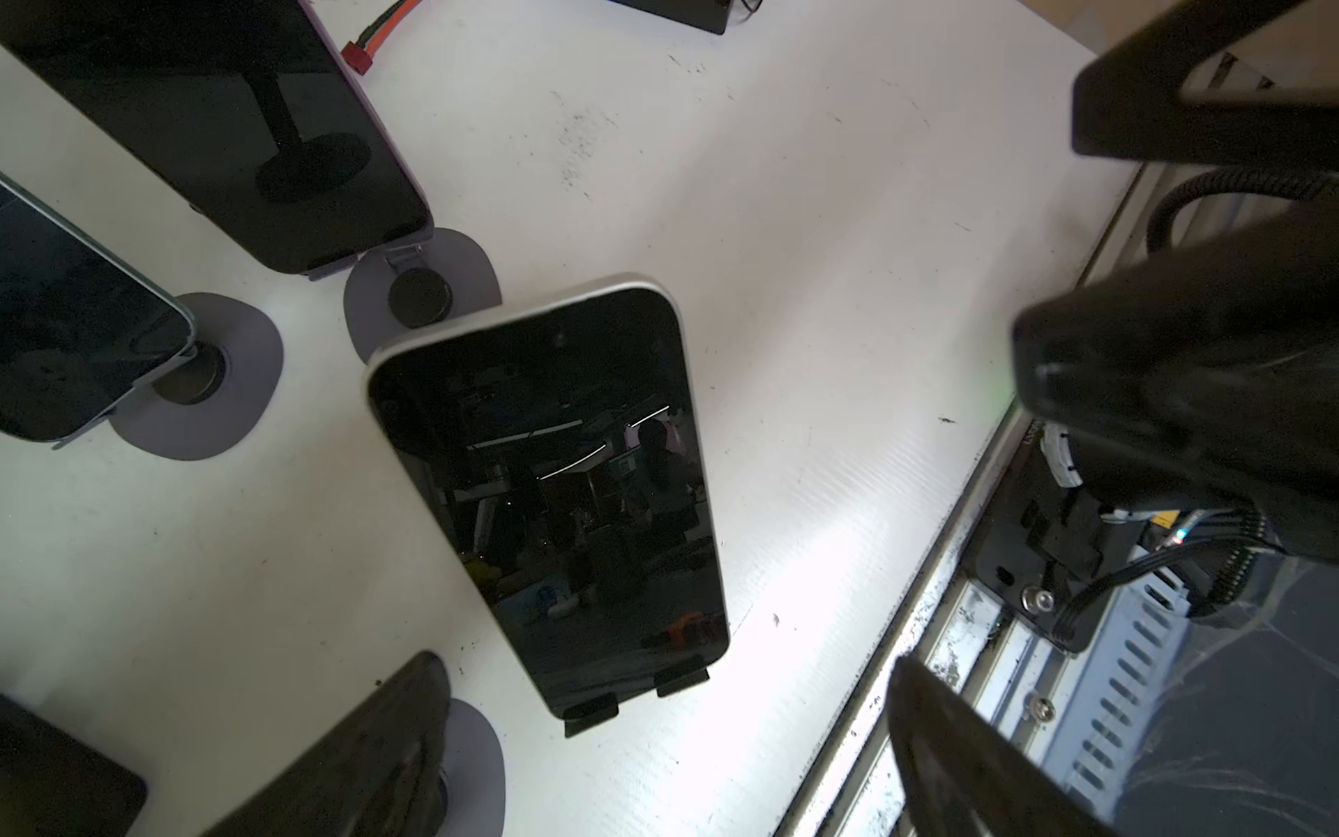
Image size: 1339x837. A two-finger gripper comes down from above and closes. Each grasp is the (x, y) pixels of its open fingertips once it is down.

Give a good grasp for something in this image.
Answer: [[441, 564], [725, 471]]

